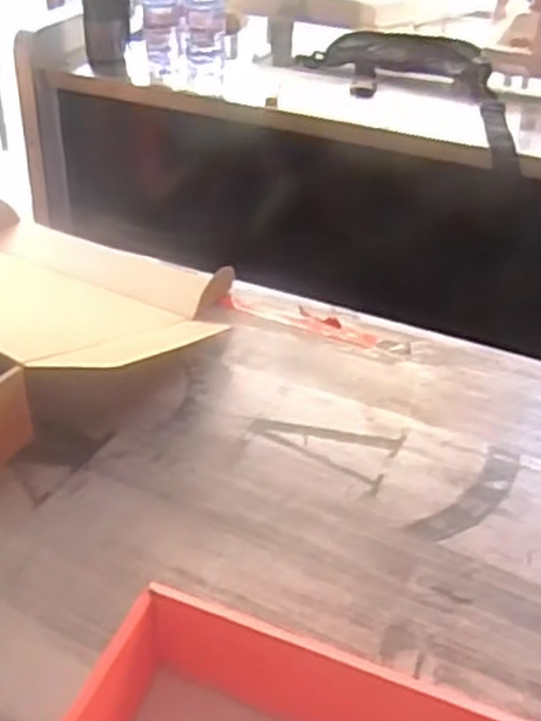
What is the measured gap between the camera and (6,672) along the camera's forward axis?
58.4 centimetres

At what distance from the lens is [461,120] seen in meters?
1.255

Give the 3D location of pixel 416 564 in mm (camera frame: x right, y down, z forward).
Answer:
(113, 158, 677)

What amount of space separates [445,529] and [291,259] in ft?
3.306

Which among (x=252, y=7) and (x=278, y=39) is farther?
(x=278, y=39)

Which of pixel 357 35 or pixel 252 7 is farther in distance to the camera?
pixel 252 7

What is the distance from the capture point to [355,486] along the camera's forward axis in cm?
74.4

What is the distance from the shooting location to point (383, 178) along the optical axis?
1235 millimetres

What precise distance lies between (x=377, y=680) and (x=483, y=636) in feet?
0.363

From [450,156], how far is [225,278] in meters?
0.397

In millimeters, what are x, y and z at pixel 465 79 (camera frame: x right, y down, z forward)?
(310, -446, 1344)

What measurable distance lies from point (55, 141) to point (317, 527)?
1.139 meters

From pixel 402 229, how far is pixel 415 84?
28.6 cm

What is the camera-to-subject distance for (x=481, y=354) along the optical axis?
897 mm

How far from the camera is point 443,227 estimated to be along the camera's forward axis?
3.961 feet

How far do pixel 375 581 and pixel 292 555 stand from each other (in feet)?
0.219

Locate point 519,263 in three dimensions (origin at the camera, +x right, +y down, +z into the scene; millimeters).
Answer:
(342, -134, 1186)

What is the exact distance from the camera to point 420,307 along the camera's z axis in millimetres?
1272

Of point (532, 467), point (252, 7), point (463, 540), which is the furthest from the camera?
point (252, 7)

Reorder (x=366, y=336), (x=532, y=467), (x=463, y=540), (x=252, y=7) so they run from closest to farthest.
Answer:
(x=463, y=540), (x=532, y=467), (x=366, y=336), (x=252, y=7)

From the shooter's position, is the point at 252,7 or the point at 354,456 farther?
the point at 252,7

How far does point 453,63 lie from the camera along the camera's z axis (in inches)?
54.70

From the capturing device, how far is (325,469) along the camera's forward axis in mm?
763
